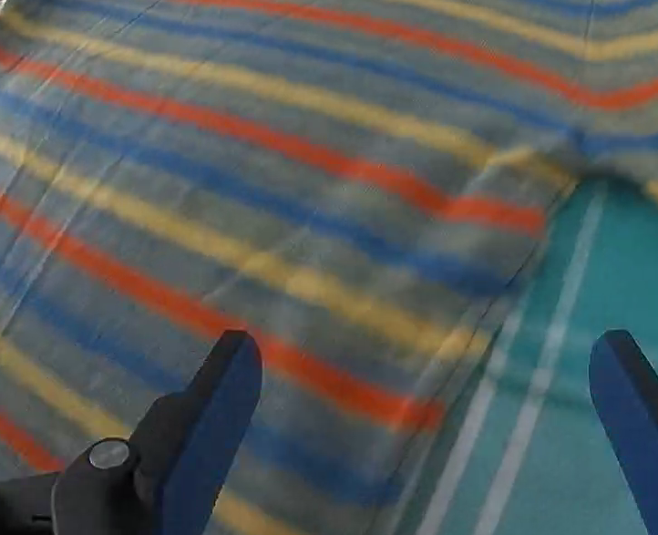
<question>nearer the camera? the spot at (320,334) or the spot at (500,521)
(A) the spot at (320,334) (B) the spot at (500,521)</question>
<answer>B</answer>
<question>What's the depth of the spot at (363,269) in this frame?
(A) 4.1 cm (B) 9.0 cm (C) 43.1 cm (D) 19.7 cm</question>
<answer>D</answer>
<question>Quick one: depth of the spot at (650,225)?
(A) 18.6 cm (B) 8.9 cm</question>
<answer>A</answer>
